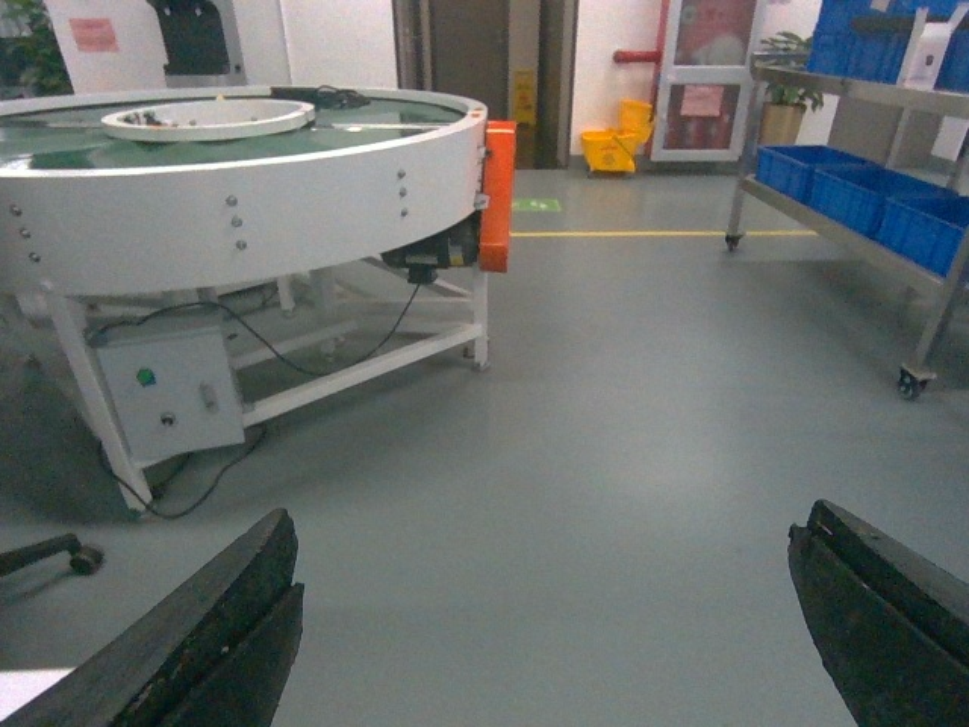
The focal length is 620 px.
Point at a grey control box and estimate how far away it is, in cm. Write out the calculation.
Pixel: (168, 394)
Edges: (153, 320), (188, 452)
Span in pixels = √((188 − 153)² + (452 − 320)²) = 137 px
Actual span ≈ 33.6 cm
Depth = focal length × actual span ÷ span in pixels = 620 × 33.6 ÷ 137 = 152.1 cm
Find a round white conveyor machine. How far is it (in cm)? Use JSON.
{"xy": [244, 182], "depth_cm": 121.0}
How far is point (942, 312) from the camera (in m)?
1.892
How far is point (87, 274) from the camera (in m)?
1.189
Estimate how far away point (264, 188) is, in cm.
123.3
